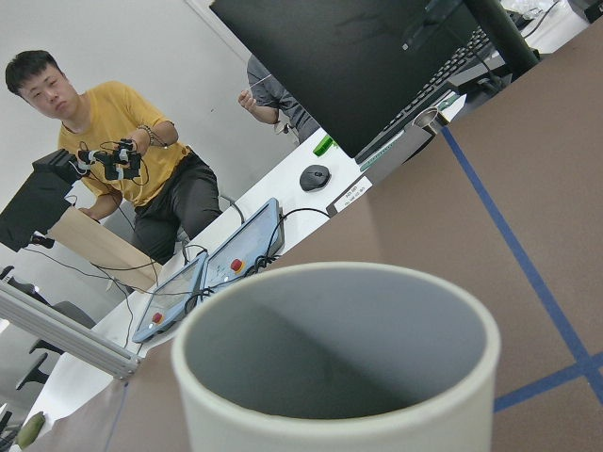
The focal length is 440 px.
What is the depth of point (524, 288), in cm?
38.9
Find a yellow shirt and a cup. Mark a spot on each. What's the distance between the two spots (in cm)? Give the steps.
Yellow shirt: at (118, 108), depth ≈ 187.0 cm
Cup: at (330, 357), depth ≈ 16.1 cm
Gap across the image ≈ 97.0 cm
Depth gap = 187.0 - 16.1 = 170.9 cm
Total distance = sqrt(gap across the image^2 + depth gap^2) = sqrt(97.0^2 + 170.9^2) = 196.5 cm
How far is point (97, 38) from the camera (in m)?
2.33
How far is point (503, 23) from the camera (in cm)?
61.6
